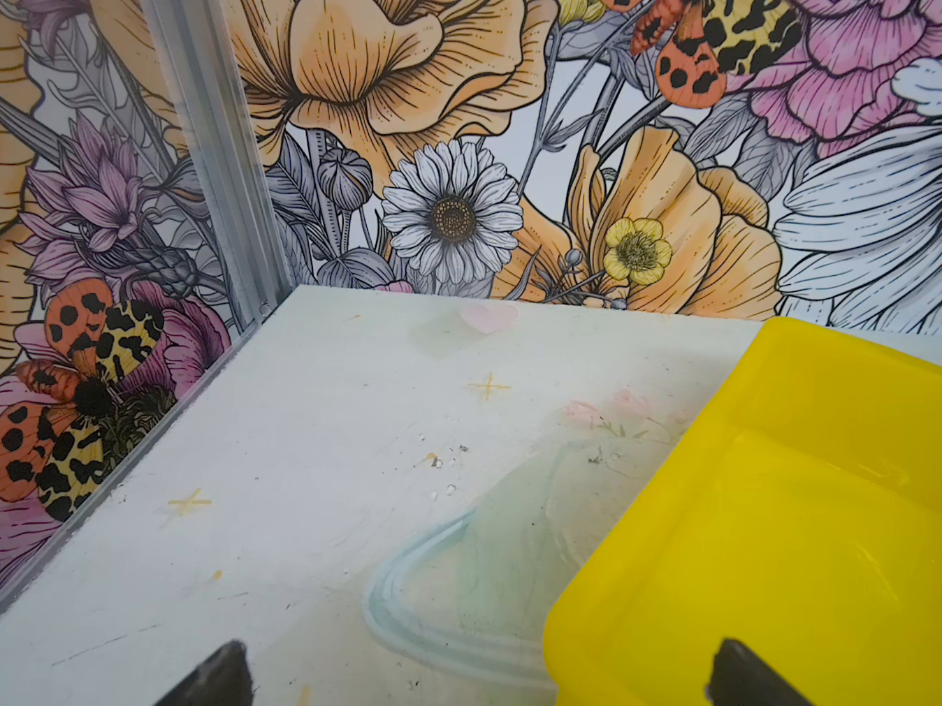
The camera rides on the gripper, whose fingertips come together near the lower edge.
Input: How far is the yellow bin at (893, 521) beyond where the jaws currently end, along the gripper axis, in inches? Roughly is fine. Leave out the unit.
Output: 5
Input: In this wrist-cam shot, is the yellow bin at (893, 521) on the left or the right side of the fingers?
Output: right
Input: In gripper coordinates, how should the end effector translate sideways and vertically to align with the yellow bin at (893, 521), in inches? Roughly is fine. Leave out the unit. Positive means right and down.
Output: [9, 3]
